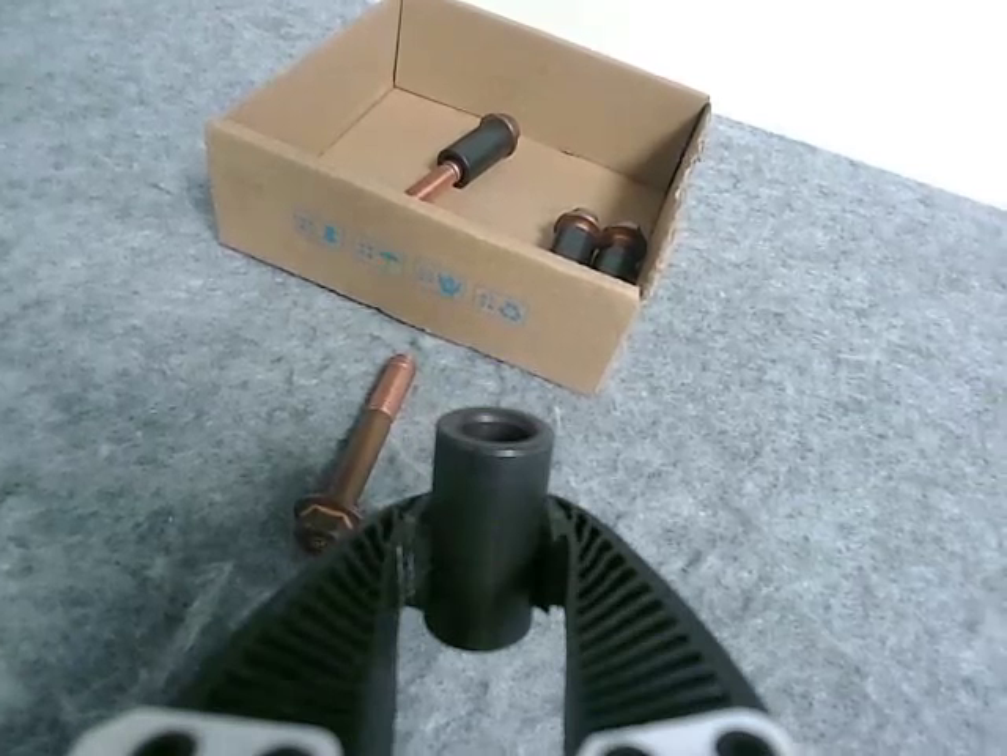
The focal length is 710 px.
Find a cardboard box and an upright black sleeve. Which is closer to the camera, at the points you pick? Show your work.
Cardboard box: pixel (427, 266), depth: about 23.6 cm
Upright black sleeve: pixel (486, 504), depth: about 11.0 cm
Comparison: 11.0 < 23.6
Closer to the camera: upright black sleeve
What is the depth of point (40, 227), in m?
0.25
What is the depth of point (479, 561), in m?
0.11
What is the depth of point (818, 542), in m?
0.23
